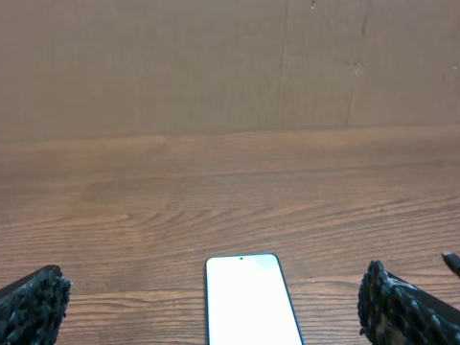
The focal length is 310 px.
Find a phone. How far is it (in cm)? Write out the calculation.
Position in the image: (250, 310)
Endpoints: (206, 301), (289, 299)
Span in pixels = sqrt((289 - 206)^2 + (301 - 299)^2) = 83 px
Real span ≈ 7.5 cm
Depth = focal length * real span / span in pixels = 310 * 7.5 / 83 = 28.0 cm
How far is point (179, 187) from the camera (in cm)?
45.9
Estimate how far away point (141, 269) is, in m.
0.323
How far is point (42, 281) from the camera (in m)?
0.084
